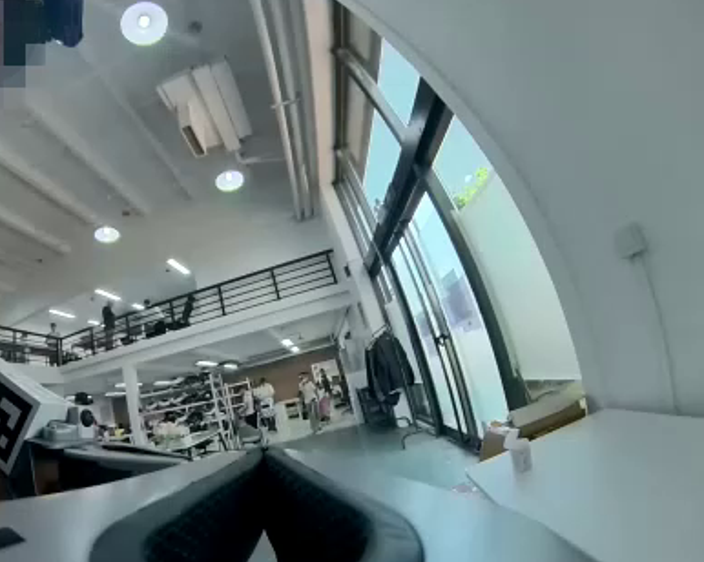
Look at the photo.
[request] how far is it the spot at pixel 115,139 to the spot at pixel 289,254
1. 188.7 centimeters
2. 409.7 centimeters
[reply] 2
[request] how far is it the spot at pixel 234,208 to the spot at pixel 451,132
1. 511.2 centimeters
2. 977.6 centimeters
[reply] 1
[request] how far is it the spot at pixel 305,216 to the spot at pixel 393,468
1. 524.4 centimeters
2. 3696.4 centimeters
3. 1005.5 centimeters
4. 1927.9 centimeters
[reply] 1
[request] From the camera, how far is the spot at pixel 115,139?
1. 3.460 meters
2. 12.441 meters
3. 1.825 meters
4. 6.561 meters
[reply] 1
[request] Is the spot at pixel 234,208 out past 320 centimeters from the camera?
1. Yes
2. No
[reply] 1
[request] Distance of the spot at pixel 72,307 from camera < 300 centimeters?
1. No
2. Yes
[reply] 1
